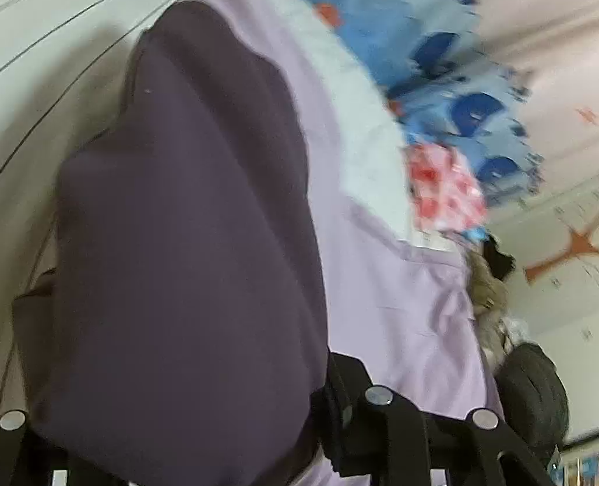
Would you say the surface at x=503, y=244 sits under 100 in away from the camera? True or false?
true
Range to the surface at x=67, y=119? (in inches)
8.1 in
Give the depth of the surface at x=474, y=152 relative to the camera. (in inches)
50.7 in
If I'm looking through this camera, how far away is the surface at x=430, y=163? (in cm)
97.8 cm
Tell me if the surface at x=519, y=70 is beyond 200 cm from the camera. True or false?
false
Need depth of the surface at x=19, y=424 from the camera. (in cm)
5.4 cm
